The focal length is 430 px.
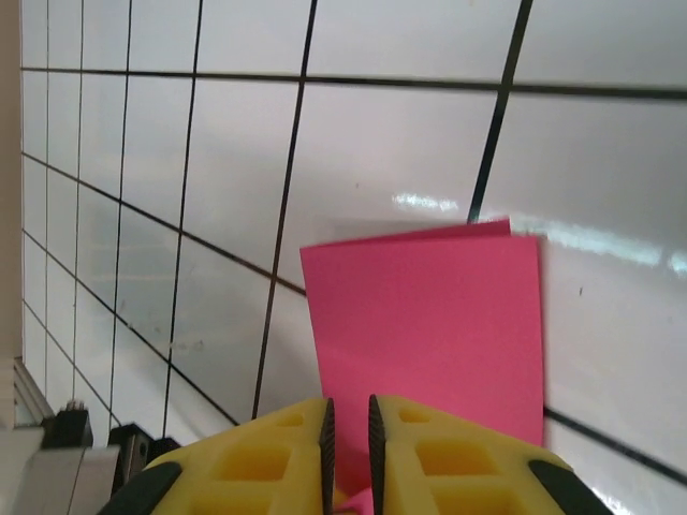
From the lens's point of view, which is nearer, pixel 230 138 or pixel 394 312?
pixel 394 312

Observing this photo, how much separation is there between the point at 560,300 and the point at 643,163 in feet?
0.150

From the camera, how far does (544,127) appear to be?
0.133m

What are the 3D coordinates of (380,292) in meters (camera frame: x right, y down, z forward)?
(0.016, 0.013, 0.178)

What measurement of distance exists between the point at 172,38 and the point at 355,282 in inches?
8.56

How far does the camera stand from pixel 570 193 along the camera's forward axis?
130 millimetres

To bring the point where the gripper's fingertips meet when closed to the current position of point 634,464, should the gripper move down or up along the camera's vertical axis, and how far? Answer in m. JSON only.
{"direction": "down", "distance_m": 0.025}

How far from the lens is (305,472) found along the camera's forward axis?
61mm

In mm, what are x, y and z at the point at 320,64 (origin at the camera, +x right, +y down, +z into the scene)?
(-10, -90, 194)

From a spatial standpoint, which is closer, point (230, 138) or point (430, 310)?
point (430, 310)

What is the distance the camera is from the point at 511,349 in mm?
145

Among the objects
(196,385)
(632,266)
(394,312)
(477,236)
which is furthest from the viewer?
(196,385)

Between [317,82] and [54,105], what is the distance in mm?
392

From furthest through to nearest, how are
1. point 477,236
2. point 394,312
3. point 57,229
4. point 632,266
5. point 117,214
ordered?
1. point 57,229
2. point 117,214
3. point 394,312
4. point 477,236
5. point 632,266

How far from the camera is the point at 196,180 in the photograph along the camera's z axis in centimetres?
27.0

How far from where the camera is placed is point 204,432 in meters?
0.286

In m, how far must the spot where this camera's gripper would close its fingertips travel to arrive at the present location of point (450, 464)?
0.027

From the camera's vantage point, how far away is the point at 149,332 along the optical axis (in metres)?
0.330

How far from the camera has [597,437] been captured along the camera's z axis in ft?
0.426

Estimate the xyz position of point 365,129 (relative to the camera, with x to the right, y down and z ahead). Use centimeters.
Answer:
(0.9, -5.6, 17.9)

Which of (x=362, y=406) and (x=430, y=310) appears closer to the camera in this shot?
(x=430, y=310)

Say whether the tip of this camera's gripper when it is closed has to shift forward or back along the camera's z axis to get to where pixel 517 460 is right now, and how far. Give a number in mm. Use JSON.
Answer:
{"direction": "back", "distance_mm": 31}

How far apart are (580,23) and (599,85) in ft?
0.066

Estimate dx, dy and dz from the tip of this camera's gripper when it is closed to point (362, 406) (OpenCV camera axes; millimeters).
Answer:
(6, 30, 96)

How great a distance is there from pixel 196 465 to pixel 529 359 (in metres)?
0.115

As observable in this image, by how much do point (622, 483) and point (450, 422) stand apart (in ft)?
0.299

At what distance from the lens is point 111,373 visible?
391 millimetres
